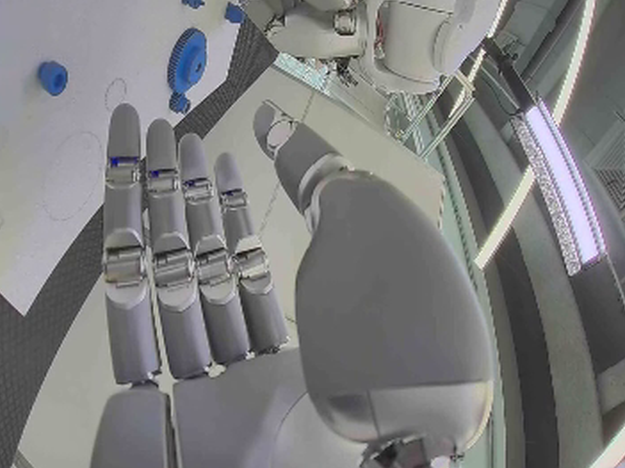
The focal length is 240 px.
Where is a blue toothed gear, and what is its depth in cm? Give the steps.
Pixel: (187, 66)
Edges: (172, 108), (198, 31)
Apparent span = √((198 − 172)² + (108 − 31)²) = 81 px
Actual span ≈ 8.0 cm
Depth = focal length × actual span ÷ apparent span = 240 × 8.0 ÷ 81 = 23.7 cm
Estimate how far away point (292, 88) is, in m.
1.430
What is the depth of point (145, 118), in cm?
22.4
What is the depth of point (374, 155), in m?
1.454
